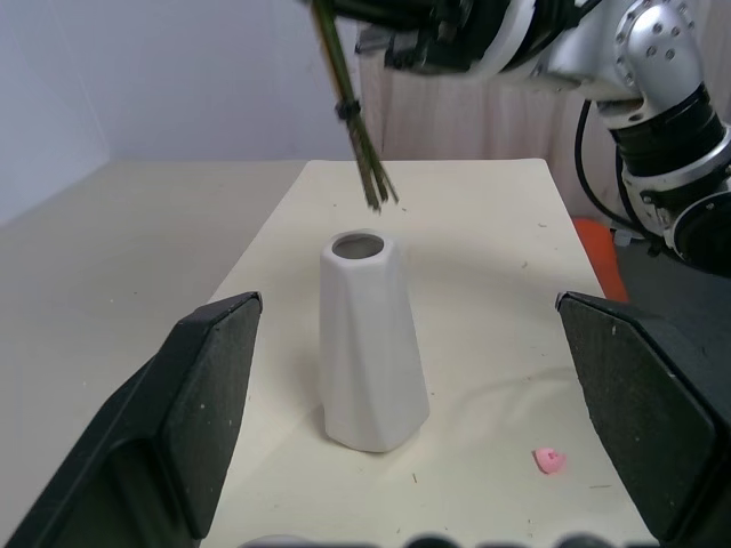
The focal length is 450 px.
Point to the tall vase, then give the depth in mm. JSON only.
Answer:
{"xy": [372, 344], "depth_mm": 268}

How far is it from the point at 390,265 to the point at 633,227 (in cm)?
21.9

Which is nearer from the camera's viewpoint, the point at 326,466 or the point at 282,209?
the point at 326,466

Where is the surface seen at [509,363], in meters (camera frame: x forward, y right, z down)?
(0.358, 0.115, 0.069)

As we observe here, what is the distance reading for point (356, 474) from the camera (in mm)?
290

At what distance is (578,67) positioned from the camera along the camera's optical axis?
246 millimetres

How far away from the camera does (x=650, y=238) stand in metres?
0.337

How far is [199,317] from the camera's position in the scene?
8.0 centimetres

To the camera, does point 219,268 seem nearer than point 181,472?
No

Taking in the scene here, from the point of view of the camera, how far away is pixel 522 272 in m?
0.459

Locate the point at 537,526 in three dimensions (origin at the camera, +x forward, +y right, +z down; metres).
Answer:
(0.254, 0.098, 0.144)

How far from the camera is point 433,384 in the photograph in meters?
0.347

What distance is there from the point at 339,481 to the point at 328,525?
28 mm

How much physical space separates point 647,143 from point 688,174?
32 mm

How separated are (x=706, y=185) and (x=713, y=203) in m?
0.013

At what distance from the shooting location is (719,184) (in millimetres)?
282

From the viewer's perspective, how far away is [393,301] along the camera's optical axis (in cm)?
26.9

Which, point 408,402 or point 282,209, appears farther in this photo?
point 282,209
